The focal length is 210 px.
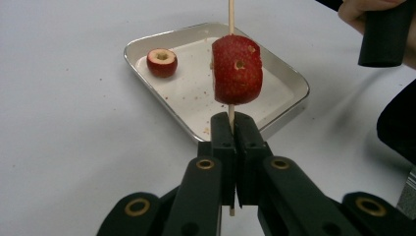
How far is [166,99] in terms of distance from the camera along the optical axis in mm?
192

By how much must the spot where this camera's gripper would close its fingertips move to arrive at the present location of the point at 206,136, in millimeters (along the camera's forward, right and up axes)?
(60, -11, -7)

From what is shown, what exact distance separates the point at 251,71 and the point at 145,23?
0.240 m

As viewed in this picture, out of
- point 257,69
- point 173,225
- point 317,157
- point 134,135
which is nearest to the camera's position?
point 173,225

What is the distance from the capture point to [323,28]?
1.241ft

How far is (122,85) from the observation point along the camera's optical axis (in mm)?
197

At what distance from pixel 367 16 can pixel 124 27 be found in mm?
242

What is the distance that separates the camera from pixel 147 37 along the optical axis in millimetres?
219

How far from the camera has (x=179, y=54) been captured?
0.783ft

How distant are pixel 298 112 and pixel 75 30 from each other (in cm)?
25.9

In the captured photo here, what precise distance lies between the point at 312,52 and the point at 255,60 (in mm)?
282

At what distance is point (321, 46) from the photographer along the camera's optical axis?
331 mm

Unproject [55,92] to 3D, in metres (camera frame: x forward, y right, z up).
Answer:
(0.176, -0.128, 0.021)

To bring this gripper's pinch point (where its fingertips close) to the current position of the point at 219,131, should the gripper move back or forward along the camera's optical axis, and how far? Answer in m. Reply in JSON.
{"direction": "back", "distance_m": 0.028}

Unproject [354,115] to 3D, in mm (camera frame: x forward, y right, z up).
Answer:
(235, 163, 3)

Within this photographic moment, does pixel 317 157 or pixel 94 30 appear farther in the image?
pixel 94 30

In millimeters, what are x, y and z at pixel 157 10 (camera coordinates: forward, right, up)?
(300, -72, 152)

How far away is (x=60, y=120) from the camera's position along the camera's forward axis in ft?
0.528

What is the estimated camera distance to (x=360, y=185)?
0.579 ft

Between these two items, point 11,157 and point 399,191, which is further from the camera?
point 399,191

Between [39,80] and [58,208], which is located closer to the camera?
[58,208]

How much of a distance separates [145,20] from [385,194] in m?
0.313

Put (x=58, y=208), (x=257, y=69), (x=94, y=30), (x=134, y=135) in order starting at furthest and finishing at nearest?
(x=94, y=30)
(x=134, y=135)
(x=58, y=208)
(x=257, y=69)

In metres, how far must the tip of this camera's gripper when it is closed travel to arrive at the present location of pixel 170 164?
0.062

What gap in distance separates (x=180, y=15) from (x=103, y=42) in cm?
12.5

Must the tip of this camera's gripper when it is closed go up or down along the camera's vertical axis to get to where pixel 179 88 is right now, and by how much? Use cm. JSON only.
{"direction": "up", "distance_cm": 3.6}

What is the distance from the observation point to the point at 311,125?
0.212 metres
